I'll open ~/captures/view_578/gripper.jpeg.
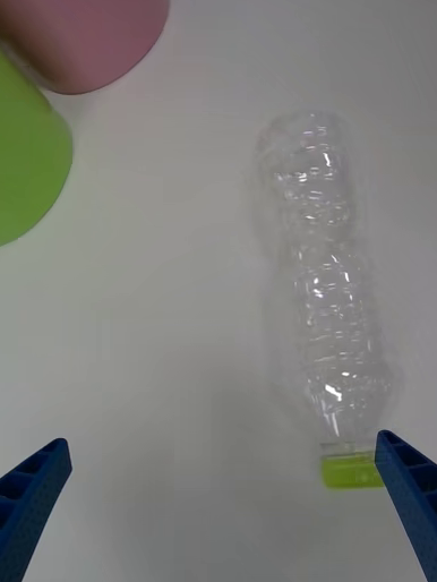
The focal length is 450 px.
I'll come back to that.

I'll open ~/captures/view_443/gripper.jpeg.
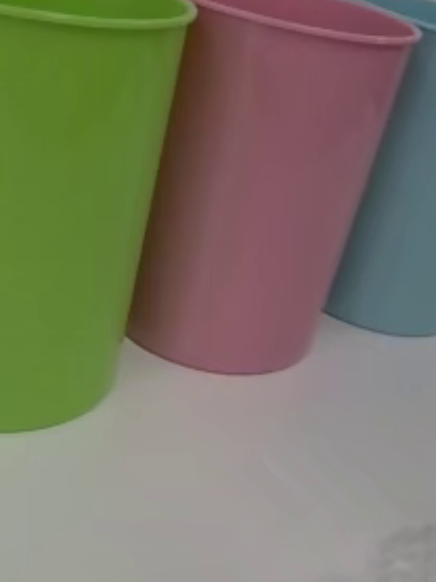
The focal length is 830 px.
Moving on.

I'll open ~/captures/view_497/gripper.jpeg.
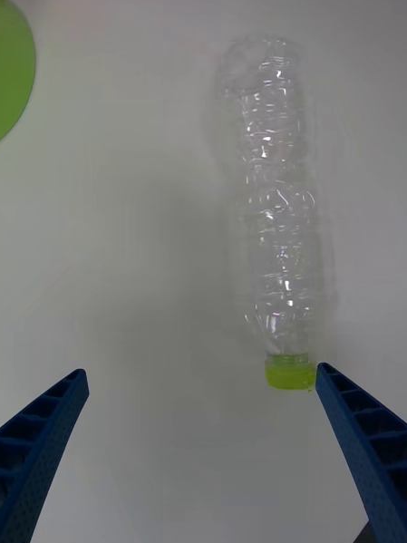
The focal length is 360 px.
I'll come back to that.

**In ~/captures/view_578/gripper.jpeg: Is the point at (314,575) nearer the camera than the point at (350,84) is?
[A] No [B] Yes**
B

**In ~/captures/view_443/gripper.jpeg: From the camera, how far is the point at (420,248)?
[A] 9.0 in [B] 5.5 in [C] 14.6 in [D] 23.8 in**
D

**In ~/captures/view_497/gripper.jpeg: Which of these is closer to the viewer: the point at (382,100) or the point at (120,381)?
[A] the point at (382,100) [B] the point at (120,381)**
A

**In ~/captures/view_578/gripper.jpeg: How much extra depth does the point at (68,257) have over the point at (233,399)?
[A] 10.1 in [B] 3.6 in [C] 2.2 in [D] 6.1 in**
B

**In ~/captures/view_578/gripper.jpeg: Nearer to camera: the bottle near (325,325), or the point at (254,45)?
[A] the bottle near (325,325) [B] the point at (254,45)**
A

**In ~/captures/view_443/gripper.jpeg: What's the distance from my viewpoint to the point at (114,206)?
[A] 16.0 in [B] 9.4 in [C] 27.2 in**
A

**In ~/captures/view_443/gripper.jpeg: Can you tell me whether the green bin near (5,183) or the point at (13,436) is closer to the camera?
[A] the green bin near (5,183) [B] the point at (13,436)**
A

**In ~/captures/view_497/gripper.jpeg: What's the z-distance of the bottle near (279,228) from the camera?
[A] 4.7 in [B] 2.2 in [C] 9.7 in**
C

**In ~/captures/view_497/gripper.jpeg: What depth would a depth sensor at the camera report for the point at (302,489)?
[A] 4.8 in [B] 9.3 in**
B

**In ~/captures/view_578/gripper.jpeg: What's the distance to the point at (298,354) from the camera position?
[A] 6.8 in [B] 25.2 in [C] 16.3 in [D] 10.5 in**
D

